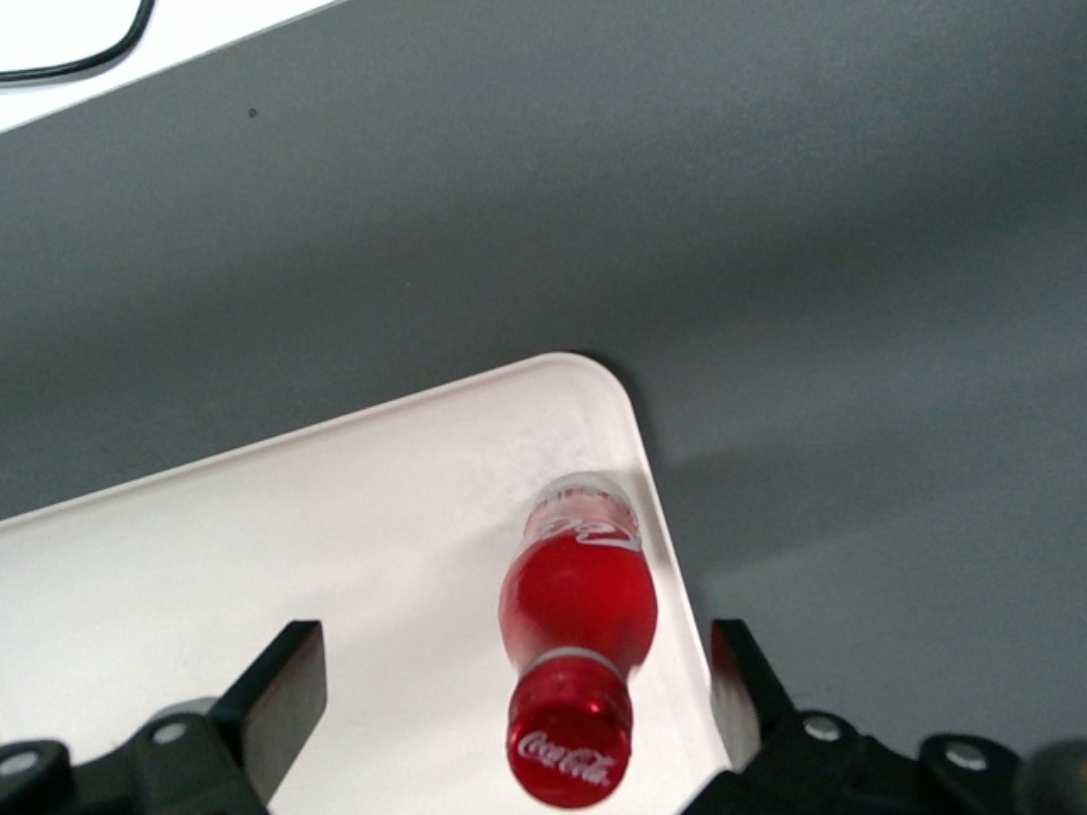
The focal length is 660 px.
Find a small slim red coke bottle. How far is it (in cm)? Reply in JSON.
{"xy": [580, 601], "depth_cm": 19.5}
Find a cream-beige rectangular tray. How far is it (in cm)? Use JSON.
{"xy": [371, 522], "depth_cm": 31.6}
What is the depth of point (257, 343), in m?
0.31
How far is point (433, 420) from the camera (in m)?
0.31
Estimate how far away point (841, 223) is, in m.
0.30
